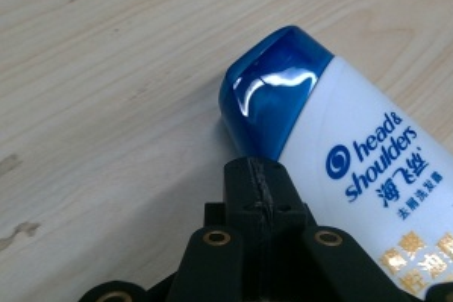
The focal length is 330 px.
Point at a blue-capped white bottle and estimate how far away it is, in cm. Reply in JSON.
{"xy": [387, 188], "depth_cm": 11.3}
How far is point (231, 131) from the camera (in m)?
0.128
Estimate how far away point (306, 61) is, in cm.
12.0
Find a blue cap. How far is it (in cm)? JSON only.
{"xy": [274, 73], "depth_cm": 12.0}
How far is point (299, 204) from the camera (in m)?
0.079
